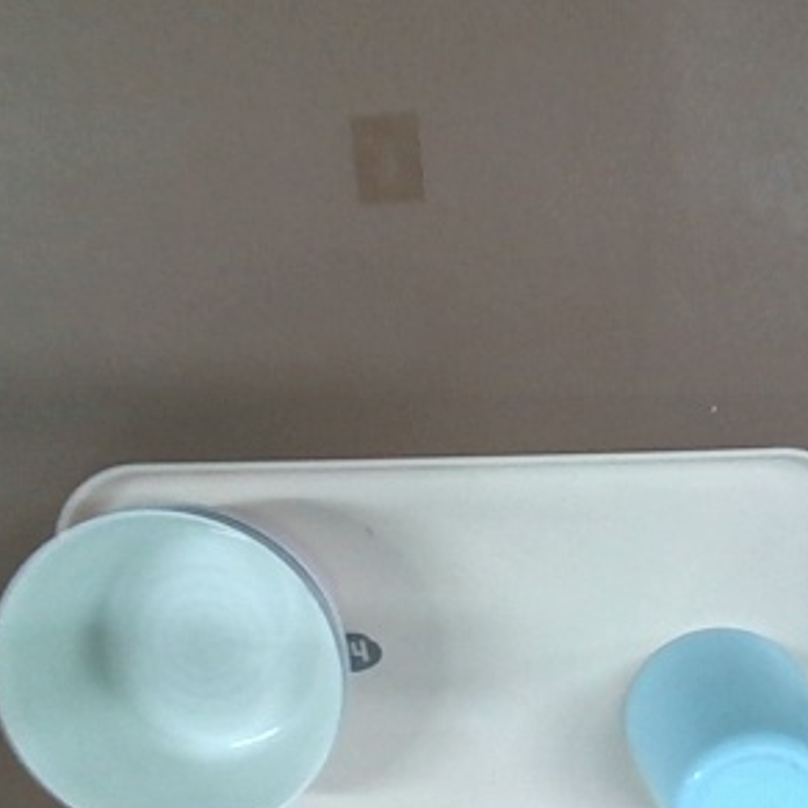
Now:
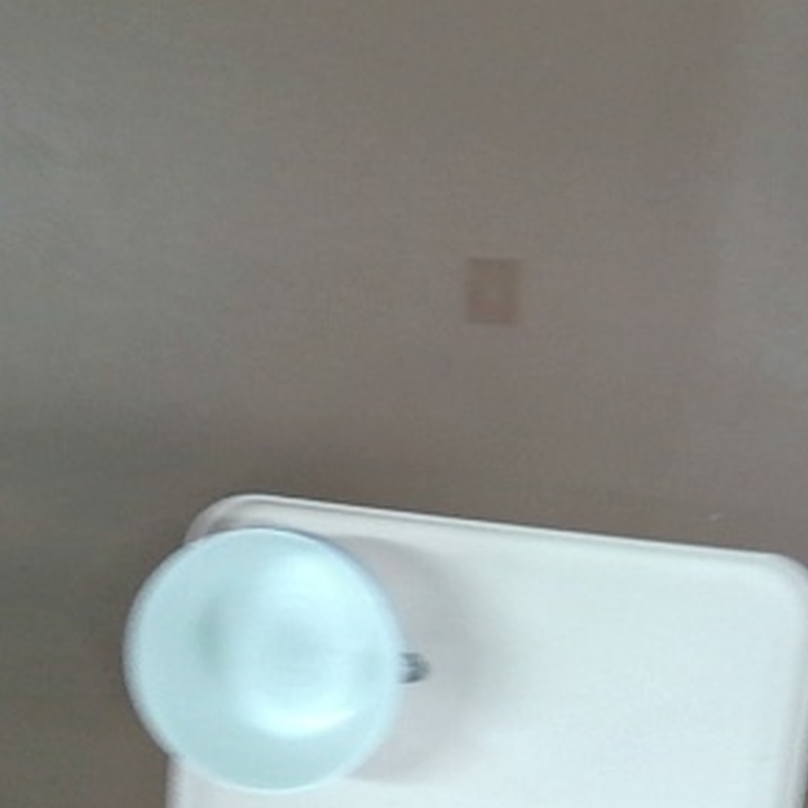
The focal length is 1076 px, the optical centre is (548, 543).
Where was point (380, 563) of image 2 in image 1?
[298, 529]
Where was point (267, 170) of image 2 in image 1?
[64, 35]
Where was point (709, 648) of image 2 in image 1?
[726, 575]
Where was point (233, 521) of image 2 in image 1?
[103, 505]
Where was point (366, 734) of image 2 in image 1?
[313, 749]
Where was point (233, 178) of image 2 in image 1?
[22, 52]
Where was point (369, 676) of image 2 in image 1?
[307, 671]
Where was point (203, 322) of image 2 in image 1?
[20, 252]
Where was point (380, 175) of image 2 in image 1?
[216, 22]
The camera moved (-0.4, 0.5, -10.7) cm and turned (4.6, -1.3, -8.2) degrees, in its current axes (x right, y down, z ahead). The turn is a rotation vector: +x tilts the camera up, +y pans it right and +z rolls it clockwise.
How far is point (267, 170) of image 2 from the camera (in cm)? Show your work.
Match in image 1: (64, 35)
Lens distortion: small
Without the rotation = (64, 35) rotated by (-4.6, 1.3, 8.2) degrees = (177, 82)
Shift in x = 177 - 267 = -90 px
Pixels from centre = 177 - 548 = -371 px
Depth = (focal length · move right - pixels from centre · move ahead) / shift = (1076 · (-0.4) - (-371) · (-10.7)) / (-90) = (-430.4 - 3969.7) / (-90) = -4400.1 / (-90) = 48.9 cm
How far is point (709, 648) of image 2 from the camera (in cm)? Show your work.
Match in image 1: (726, 575)
Lens distortion: small
Without the rotation = (726, 575) rotated by (-4.6, 1.3, 8.2) degrees = (740, 689)
Shift in y = 689 - 648 = 41 px
Pixels from centre = 689 - 543 = 146 px
Depth = (focal length · move down - pixels from centre · move ahead) / shift = (1076 · 0.5 - 146 · (-10.7)) / 41 = (538 - (-1562.2)) / 41 = 2100.2 / 41 = 51.2 cm
